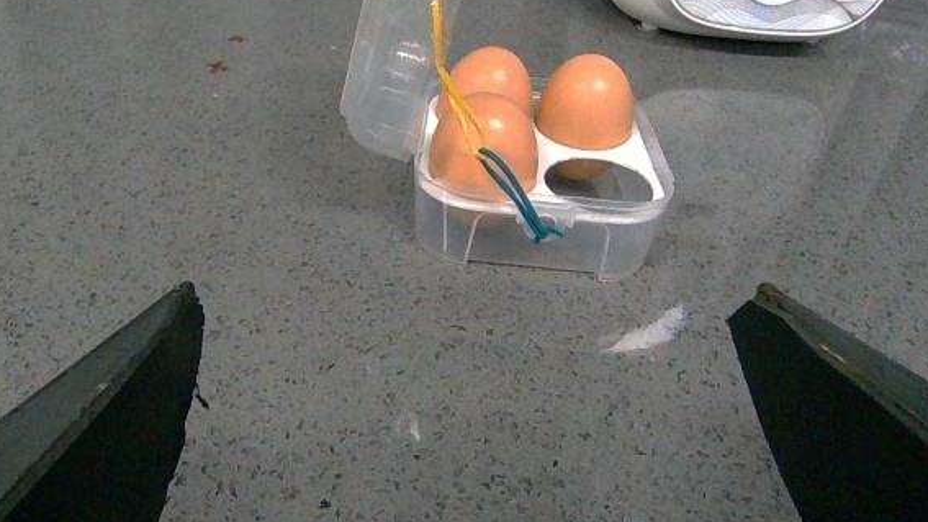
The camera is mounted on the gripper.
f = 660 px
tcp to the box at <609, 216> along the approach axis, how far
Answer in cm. Roughly 12.0 cm ahead of the tips.
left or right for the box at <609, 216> From what I can see, right.
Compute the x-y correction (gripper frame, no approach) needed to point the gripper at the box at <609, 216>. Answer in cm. Go 6.4 cm right and 6.4 cm down.
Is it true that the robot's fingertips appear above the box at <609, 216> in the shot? No.
